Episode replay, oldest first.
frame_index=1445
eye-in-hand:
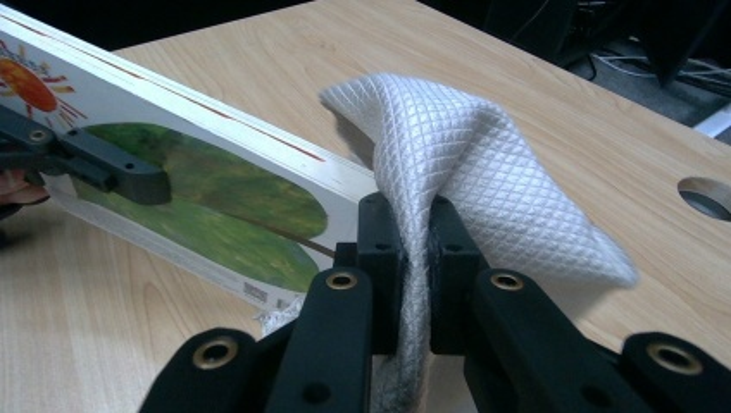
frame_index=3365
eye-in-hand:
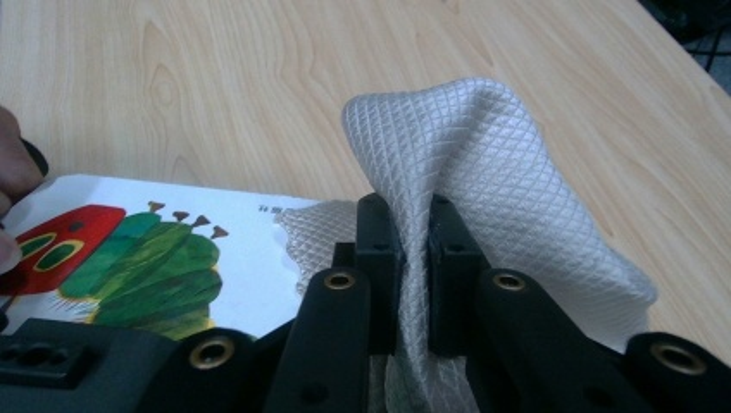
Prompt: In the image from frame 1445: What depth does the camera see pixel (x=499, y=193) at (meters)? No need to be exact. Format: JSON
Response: {"estimate_m": 0.11}

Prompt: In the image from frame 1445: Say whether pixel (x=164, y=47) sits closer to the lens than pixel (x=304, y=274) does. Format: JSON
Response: {"estimate": false}

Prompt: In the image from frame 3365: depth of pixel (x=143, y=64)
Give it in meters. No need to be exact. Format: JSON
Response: {"estimate_m": 0.31}

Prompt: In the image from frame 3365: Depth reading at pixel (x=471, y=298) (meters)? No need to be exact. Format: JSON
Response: {"estimate_m": 0.08}

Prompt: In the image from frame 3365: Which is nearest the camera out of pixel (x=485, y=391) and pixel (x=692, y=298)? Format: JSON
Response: {"estimate": "pixel (x=485, y=391)"}

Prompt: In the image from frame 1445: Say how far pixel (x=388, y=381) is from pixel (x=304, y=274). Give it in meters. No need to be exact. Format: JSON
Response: {"estimate_m": 0.10}

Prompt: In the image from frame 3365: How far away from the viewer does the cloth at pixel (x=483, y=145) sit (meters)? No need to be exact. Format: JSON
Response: {"estimate_m": 0.12}

